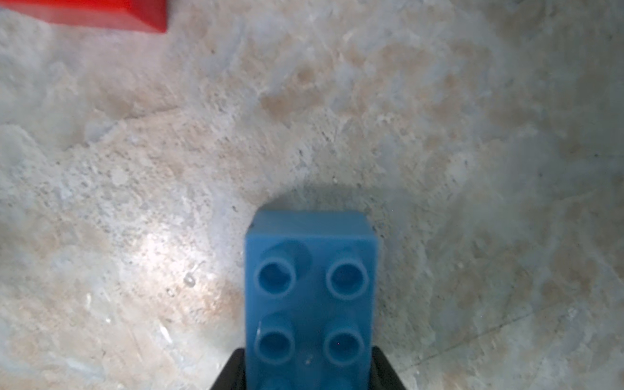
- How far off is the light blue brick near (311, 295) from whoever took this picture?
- 7.7 centimeters.
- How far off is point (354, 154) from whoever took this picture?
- 9.0 centimeters.
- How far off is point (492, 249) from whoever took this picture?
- 9.9 centimeters.
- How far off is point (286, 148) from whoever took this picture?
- 8.9 centimeters.
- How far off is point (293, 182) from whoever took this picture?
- 9.1 centimeters.
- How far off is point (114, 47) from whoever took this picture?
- 8.1 centimeters.
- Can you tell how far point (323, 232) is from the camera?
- 7.7 centimeters.
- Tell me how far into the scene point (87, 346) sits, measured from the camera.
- 10.0 centimeters.
